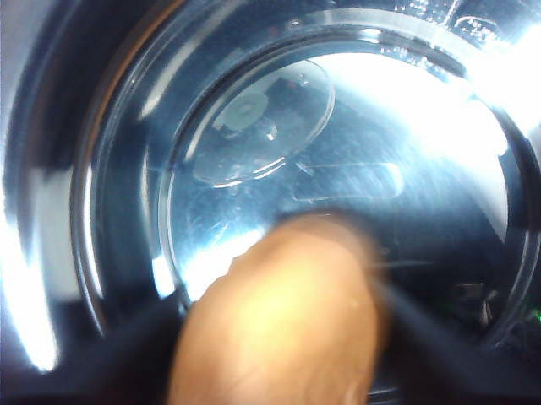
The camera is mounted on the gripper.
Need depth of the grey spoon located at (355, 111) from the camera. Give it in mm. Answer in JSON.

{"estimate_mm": null}

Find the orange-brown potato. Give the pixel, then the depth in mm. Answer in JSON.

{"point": [271, 337], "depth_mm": 81}

